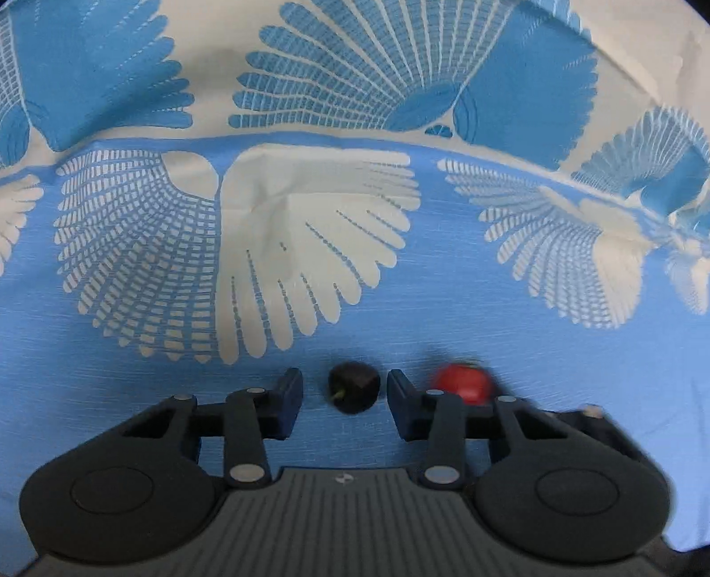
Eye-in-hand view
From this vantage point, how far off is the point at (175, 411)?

About 0.081 m

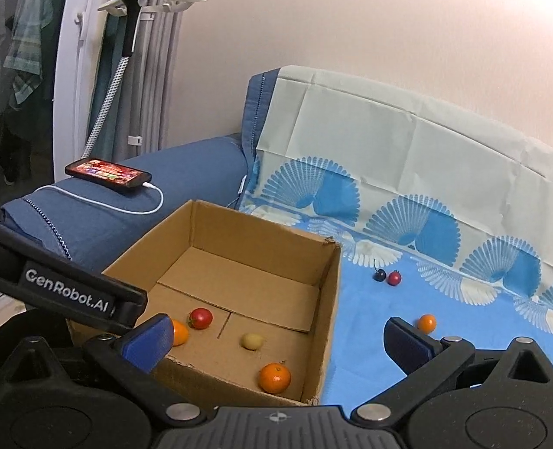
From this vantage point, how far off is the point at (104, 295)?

About 0.116 m

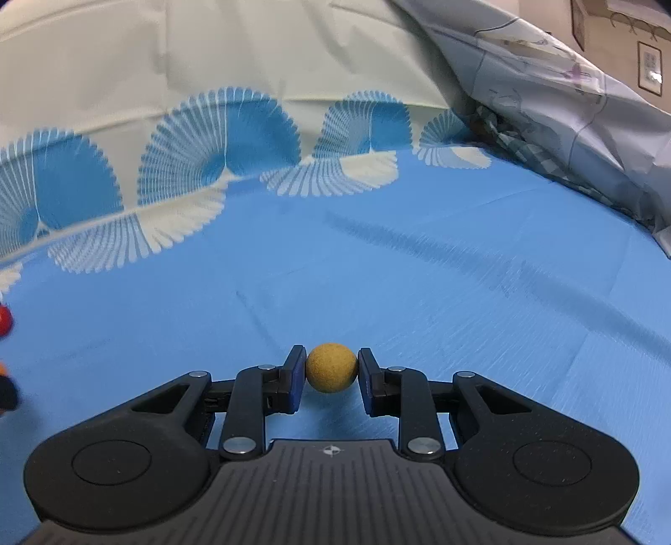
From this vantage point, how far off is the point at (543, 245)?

About 0.306 m

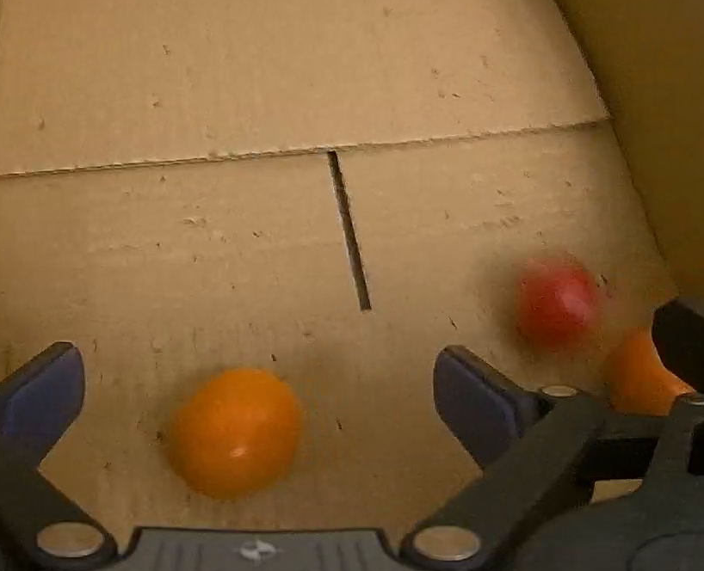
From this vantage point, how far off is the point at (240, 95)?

About 0.242 m

